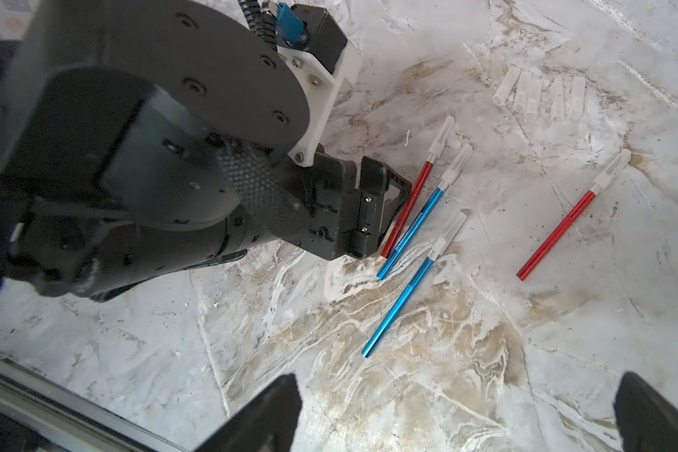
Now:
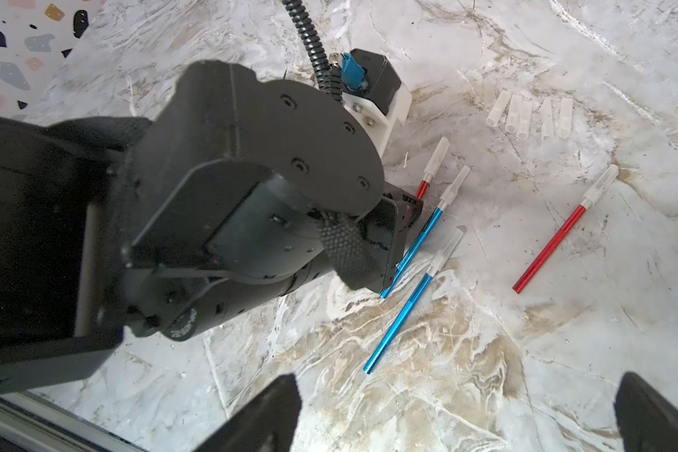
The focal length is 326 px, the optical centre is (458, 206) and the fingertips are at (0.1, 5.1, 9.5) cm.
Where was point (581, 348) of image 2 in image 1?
[585, 338]
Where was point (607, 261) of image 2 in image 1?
[615, 249]
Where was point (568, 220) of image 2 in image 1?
[576, 206]
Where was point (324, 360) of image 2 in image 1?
[321, 342]
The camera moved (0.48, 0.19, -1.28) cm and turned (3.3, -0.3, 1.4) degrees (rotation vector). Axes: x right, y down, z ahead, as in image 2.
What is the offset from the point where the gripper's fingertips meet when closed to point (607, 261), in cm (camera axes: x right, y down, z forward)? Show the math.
Same point in image 1: (615, 249)
Lens distortion: small
Without the rotation = (615, 249) rotated by (-3.3, 0.3, -1.4) degrees = (620, 264)
Disparity in x = 620 - 607 = 13 px
Pixels from centre = 620 - 458 = 162 px
Depth = (focal length · move right - pixels from centre · move ahead) / disparity = (326 · 0.48 - 162 · (-1.28)) / 13 = (156.48 - (-207.36)) / 13 = 363.84 / 13 = 28.0 cm
Right of the camera ≈ 12.8 cm
Down from the camera ≈ 4.4 cm
Offset = (right, down, depth) - fingertips = (12.8, 4.4, 28.0) - (0.1, 5.1, 9.5) = (12.7, -0.7, 18.5) cm
Between the fingers? no
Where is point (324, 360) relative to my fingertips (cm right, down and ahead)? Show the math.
Same point in image 1: (321, 342)
Lens distortion: small
Without the rotation = (321, 342) rotated by (-3.3, 0.3, -1.4) degrees = (323, 368)
Disparity in y = 368 - 360 = 8 px, too small to triangulate
Depth by eye ≈ 29.7 cm
Right of the camera ≈ -12.2 cm
Down from the camera ≈ 13.0 cm
Offset = (right, down, depth) - fingertips = (-12.2, 13.0, 29.7) - (0.1, 5.1, 9.5) = (-12.3, 7.9, 20.2) cm
Between the fingers? no
